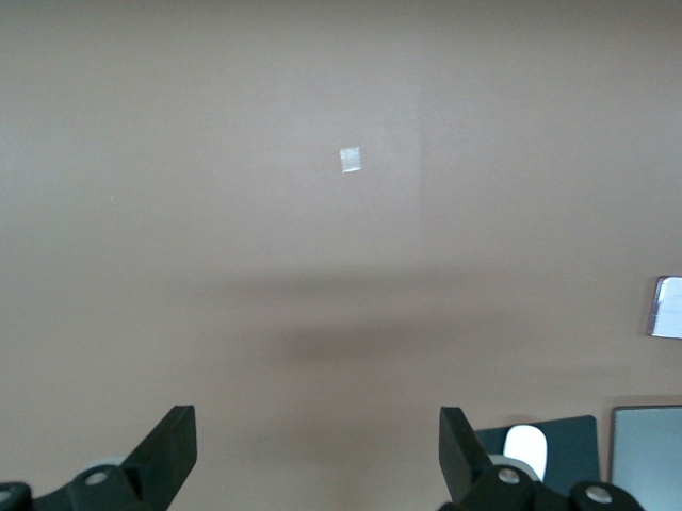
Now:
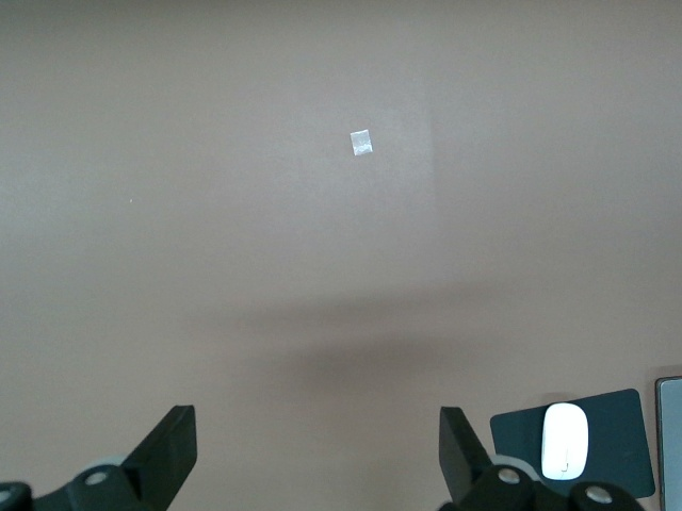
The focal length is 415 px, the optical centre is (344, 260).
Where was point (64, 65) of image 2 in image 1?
[50, 53]
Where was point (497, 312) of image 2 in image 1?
[470, 335]
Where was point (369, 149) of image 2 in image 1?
[357, 167]
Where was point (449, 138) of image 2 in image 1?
[437, 163]
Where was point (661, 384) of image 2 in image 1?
[617, 413]
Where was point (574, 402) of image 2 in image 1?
[535, 425]
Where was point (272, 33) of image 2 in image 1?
[268, 41]
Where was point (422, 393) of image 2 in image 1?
[392, 407]
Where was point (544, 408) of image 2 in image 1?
[505, 429]
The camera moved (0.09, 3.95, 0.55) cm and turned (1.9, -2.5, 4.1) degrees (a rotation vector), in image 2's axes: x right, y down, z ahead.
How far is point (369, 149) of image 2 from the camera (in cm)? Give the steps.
Same point in image 1: (357, 167)
Lens distortion: small
Without the rotation = (357, 167) rotated by (-1.9, 2.5, -4.1) degrees = (369, 180)
Disparity in y = 180 - 149 = 31 px
Pixels from centre = 180 - 260 = -80 px
Depth = (focal length · move down - pixels from centre · move ahead) / disparity = (415 · 3.95 - (-80) · 0.55) / 31 = (1639.25 - (-44)) / 31 = 1683.25 / 31 = 54.3 cm
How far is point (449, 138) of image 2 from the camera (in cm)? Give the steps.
Same point in image 1: (437, 163)
Lens distortion: small
Without the rotation = (437, 163) rotated by (-1.9, 2.5, -4.1) degrees = (449, 169)
Disparity in y = 169 - 138 = 31 px
Pixels from centre = 169 - 260 = -91 px
Depth = (focal length · move down - pixels from centre · move ahead) / disparity = (415 · 3.95 - (-91) · 0.55) / 31 = (1639.25 - (-50.05)) / 31 = 1689.3 / 31 = 54.5 cm
